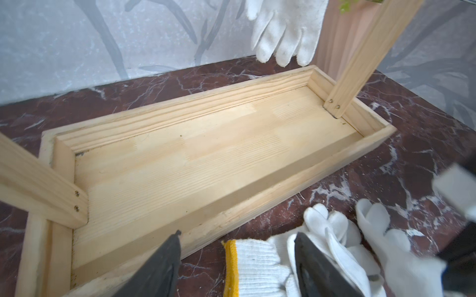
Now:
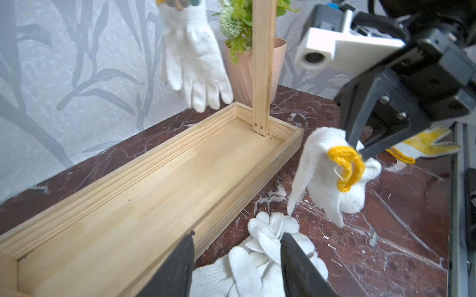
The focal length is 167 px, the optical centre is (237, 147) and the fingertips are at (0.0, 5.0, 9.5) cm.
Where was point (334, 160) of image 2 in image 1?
out of view
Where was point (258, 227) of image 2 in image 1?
[319, 222]
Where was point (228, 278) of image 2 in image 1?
[284, 266]
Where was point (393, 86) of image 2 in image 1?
out of view
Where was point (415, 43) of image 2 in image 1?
out of view
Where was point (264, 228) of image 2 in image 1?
[326, 226]
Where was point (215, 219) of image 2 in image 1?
[277, 195]
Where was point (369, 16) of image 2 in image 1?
out of view
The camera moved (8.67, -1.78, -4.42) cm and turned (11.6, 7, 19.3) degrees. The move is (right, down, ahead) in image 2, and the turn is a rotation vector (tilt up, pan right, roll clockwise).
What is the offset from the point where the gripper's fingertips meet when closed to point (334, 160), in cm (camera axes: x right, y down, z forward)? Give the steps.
Same point in image 1: out of view, so can't triangulate
Depth by eye: about 12.5 cm
Right of the camera = (x - centre x) * depth / focal length = (334 - 237) * 12.5 / 167 = 7.3 cm
Down from the camera = (y - centre y) * depth / focal length = (160 - 147) * 12.5 / 167 = 1.0 cm
Offset = (right, down, depth) - fingertips = (7.3, 1.0, 12.5) - (0.0, 5.0, 9.5) = (7.3, -4.0, 3.0) cm
Between the fingers? no
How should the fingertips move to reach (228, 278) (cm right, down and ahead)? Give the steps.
Same point in image 1: (284, 266)
Lens distortion: small
Without the rotation = (284, 266) rotated by (-11.6, -7, -19.3) degrees = (316, 295)
Disparity in x = 316 - 228 = 88 px
Pixels from centre = 316 - 237 = 79 px
Depth = (focal length * move right - pixels from centre * move ahead) / disparity = (167 * 8.67 - 79 * (-4.42)) / 88 = (1447.89 - (-349.18)) / 88 = 1797.07 / 88 = 20.4 cm
Right of the camera: about -1.0 cm
Down from the camera: about 15.0 cm
Offset = (right, down, depth) - fingertips = (-1.0, 15.0, 20.4) - (0.0, 5.0, 9.5) = (-1.0, 10.0, 10.9) cm
Between the fingers? no
